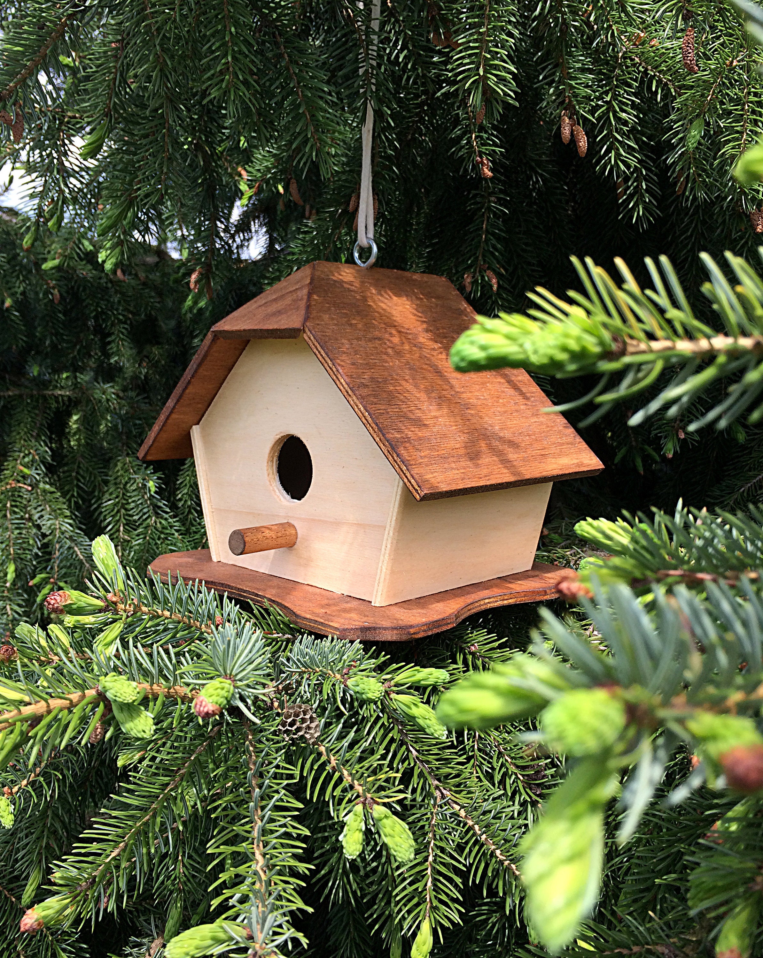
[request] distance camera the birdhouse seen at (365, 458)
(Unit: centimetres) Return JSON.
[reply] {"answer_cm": 49.2}
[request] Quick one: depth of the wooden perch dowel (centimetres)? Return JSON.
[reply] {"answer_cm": 51.1}
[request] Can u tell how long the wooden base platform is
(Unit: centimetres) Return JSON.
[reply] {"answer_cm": 18.8}
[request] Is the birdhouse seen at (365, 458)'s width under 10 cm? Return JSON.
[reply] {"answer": false}
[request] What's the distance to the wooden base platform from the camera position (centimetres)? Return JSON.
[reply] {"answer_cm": 47.8}
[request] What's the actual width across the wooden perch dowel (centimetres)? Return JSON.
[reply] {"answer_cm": 1.2}
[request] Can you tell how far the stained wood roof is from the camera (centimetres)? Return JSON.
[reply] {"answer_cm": 48.4}
